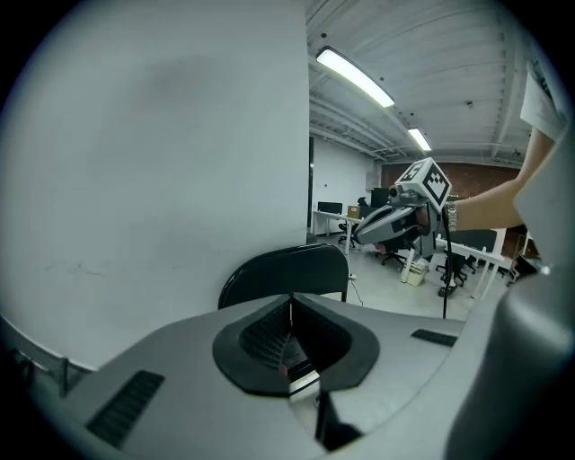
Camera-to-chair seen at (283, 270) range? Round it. Maybe 0.34 m.
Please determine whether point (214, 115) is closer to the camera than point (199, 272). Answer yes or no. Yes.
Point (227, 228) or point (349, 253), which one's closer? Point (227, 228), I think.
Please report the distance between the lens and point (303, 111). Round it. It's about 0.30 m away.
